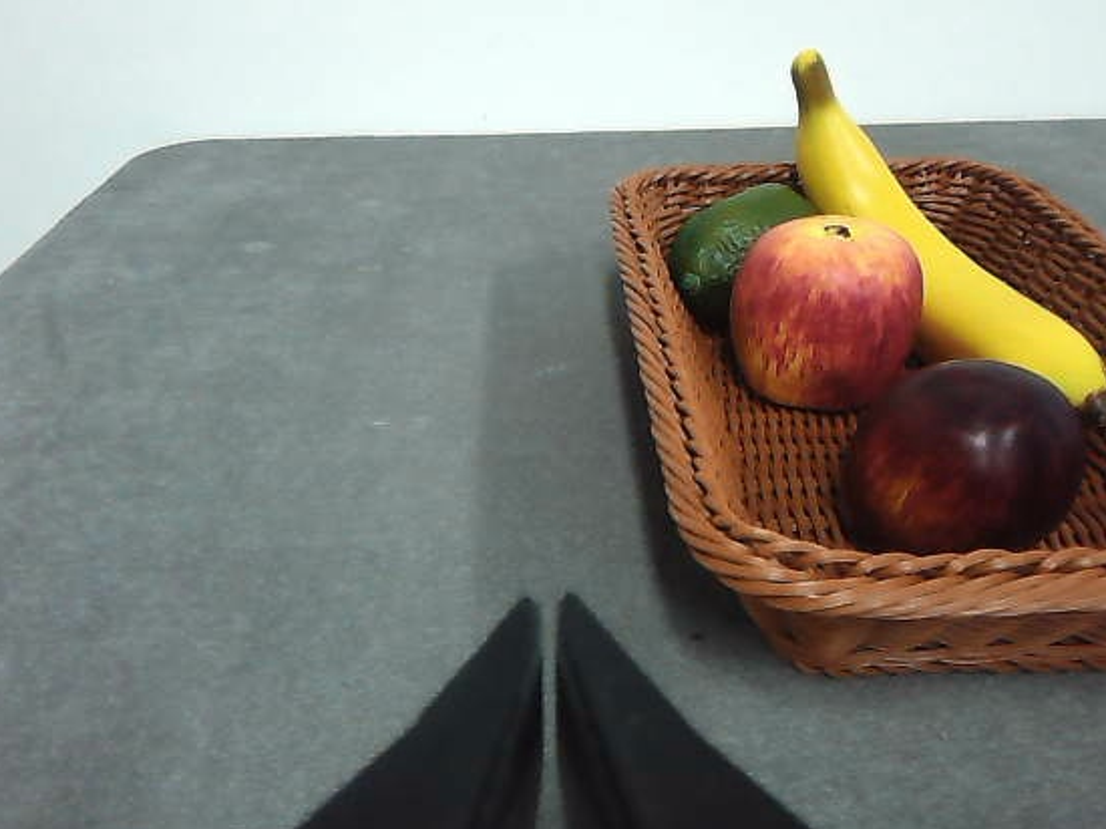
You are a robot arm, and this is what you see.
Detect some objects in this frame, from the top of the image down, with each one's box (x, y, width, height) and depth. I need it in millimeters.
- green avocado: [668, 183, 150, 145], 385 mm
- red apple: [730, 215, 193, 195], 319 mm

